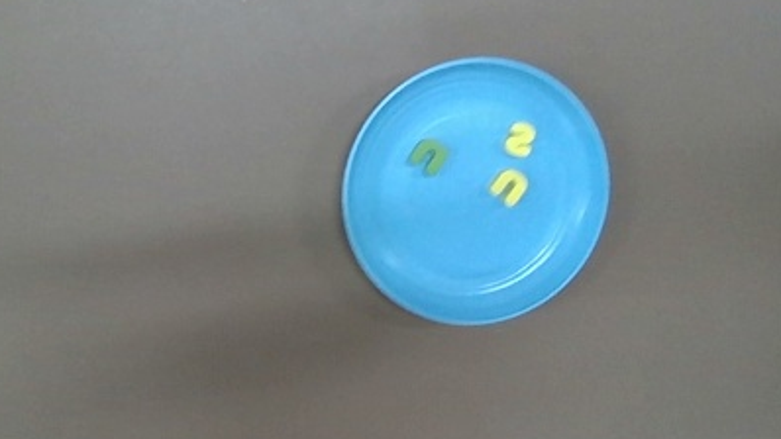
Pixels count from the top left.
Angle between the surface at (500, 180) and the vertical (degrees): 86 degrees
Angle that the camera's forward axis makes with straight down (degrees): 15 degrees
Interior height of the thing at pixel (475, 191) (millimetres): 18 millimetres
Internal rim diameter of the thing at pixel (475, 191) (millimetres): 187 millimetres
